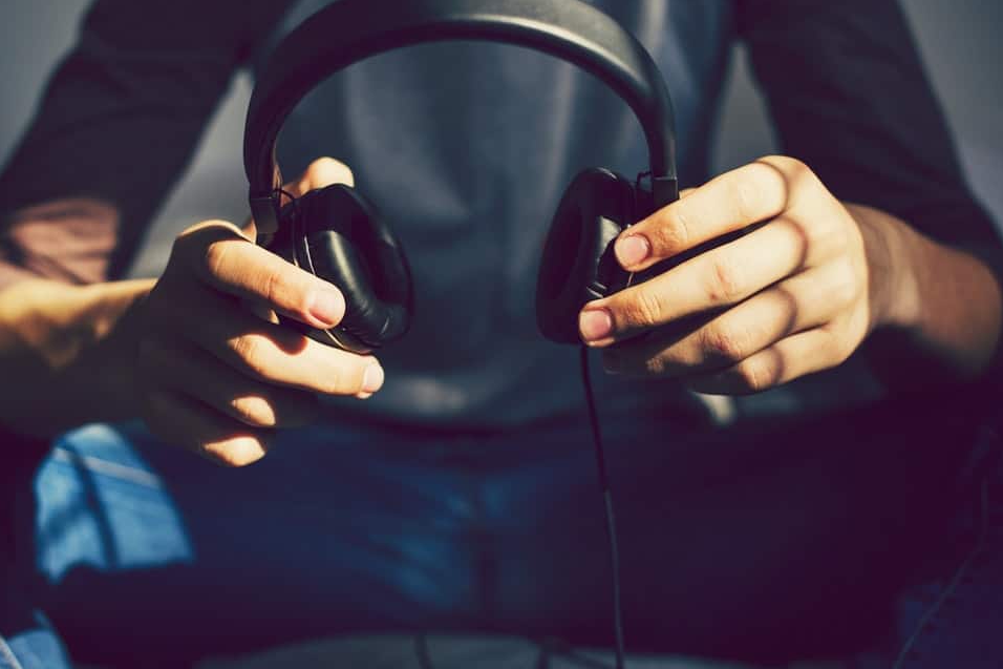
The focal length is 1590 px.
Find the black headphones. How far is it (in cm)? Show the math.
Location: (360, 227)
Edges: (251, 182), (670, 106)
Apparent span = √((670 - 251)² + (182 - 106)²) = 426 px
Real span ≈ 17.8 cm
Distance from the camera = focal length × real span / apparent span = 1590 × 17.8 / 426 = 66.4 cm
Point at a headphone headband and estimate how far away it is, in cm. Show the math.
Location: (451, 23)
Edges: (258, 80), (636, 42)
Apparent span = √((636 - 258)² + (80 - 42)²) = 380 px
Real span ≈ 15.1 cm
Distance from the camera = focal length × real span / apparent span = 1590 × 15.1 / 380 = 63.2 cm
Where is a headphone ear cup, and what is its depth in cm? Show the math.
Location: (582, 251)
Edges: (551, 340), (609, 170)
Apparent span = √((609 - 551)² + (340 - 170)²) = 180 px
Real span ≈ 7.7 cm
Distance from the camera = focal length × real span / apparent span = 1590 × 7.7 / 180 = 68.0 cm
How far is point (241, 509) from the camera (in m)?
0.979
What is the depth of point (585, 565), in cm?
95.7
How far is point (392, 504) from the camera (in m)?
0.991
